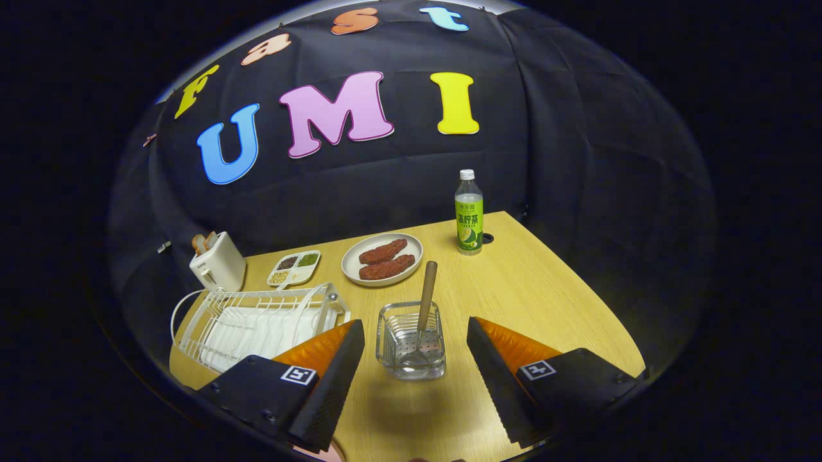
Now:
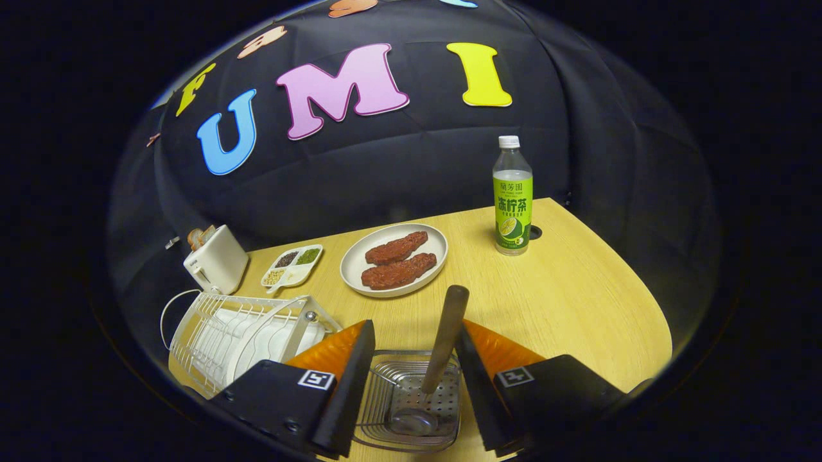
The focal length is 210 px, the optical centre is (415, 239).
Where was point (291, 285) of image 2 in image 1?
[297, 283]
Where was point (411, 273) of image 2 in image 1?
[397, 268]
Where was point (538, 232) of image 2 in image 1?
[490, 238]
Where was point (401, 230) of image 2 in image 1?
[385, 238]
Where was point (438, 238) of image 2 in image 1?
[415, 243]
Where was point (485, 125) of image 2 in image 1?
[454, 151]
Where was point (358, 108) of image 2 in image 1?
[351, 134]
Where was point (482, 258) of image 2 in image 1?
[448, 258]
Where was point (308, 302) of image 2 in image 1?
[329, 287]
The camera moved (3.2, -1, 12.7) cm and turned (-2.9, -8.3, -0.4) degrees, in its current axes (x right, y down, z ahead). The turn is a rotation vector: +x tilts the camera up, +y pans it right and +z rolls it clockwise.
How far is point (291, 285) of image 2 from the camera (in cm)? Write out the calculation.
In image 1: (297, 283)
Lens distortion: too large to triangulate
Estimated depth ~ 37.3 cm
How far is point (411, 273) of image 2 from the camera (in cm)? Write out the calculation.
In image 1: (397, 268)
Lens distortion: small
With the camera's turn undone = (397, 268) rotated by (2.9, 8.3, 0.4) degrees = (427, 257)
Shift in x = 427 - 411 = 16 px
Pixels from centre = 427 - 415 = 12 px
Depth = (focal length * move right - pixels from centre * move ahead) / shift = (210 * 3.2 - 12 * 12.7) / 16 = (672 - 152.4) / 16 = 519.6 / 16 = 32.5 cm
